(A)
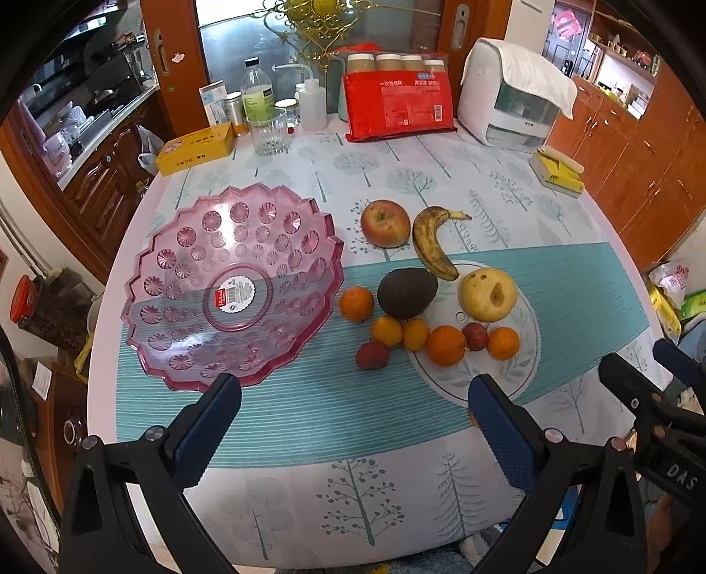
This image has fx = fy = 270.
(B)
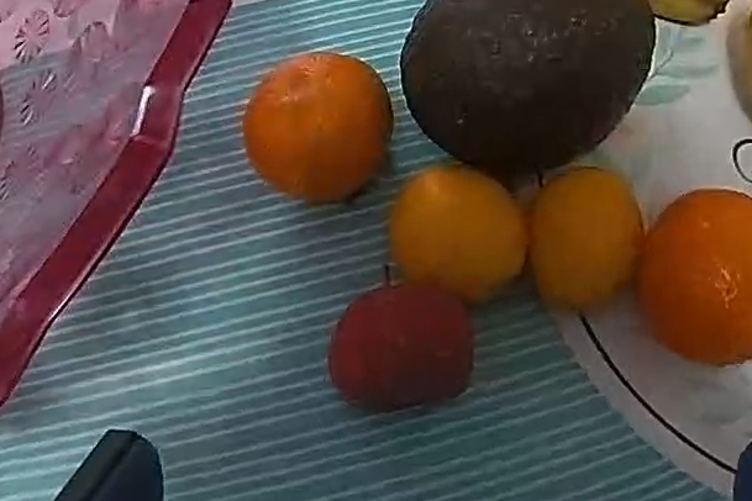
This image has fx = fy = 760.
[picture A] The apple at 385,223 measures 0.07 metres across.
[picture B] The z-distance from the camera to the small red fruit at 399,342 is 0.17 metres.
